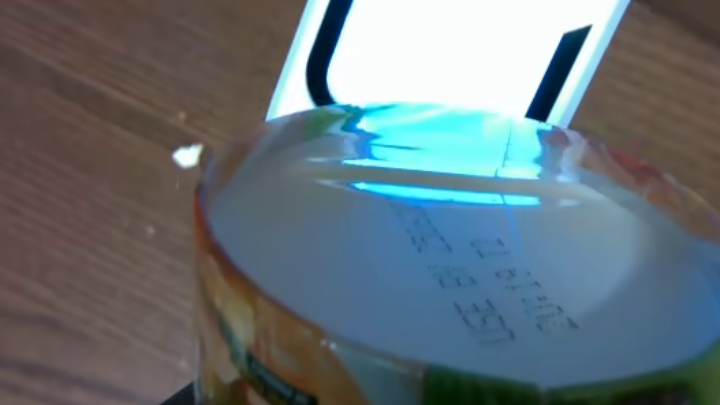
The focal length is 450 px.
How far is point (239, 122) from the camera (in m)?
0.199
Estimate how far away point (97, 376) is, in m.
0.182
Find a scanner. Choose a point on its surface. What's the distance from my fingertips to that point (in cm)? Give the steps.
Where the fingertips would meet: pixel (426, 377), depth ≈ 9.5 cm
Scanner: pixel (459, 38), depth ≈ 13.0 cm
Ahead = object depth − fingertip depth = 13.0 − 9.5 = 3.5 cm
Right of the fingertips ≈ 1.0 cm
Down from the fingertips ≈ -8.6 cm
Straight-line distance = √(ahead² + right² + down²) = √(3.5² + 1.0² + (-8.6)²) = 9.3 cm
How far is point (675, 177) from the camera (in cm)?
21.0
